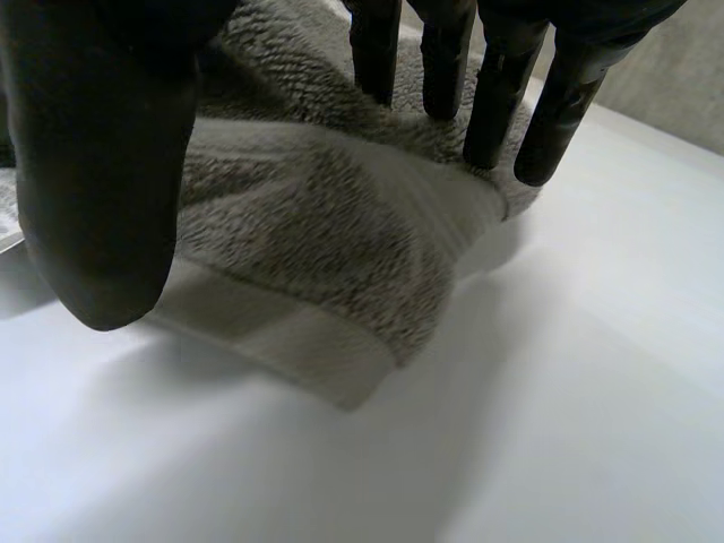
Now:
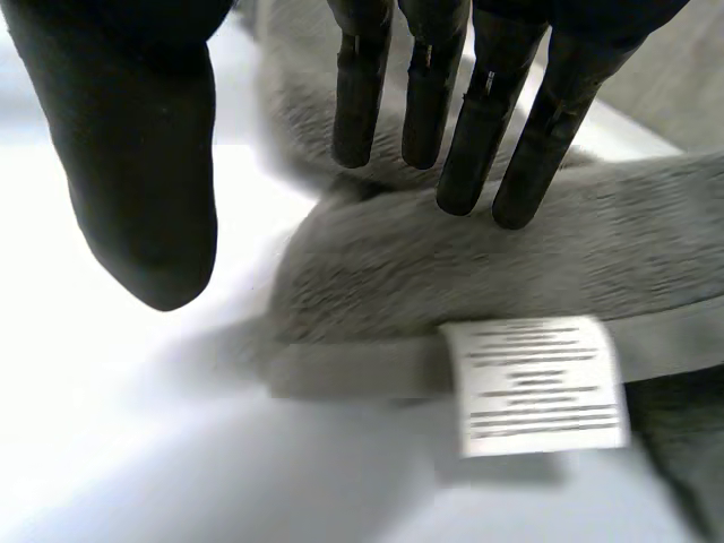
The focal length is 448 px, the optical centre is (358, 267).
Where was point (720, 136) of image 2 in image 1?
[702, 112]
